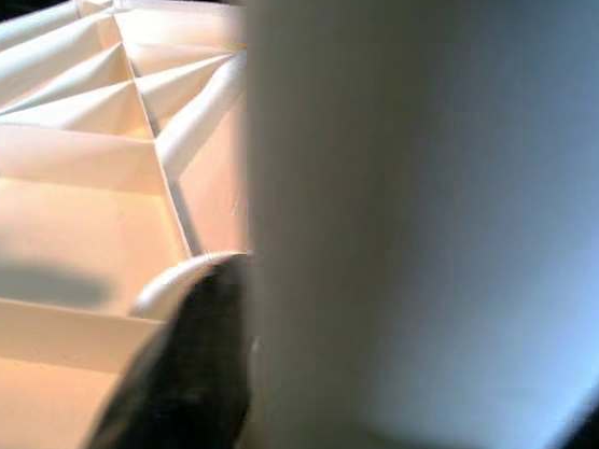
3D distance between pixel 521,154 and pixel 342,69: 0.8 inches
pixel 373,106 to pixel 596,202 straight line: 1.1 inches
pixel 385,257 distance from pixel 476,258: 0.4 inches
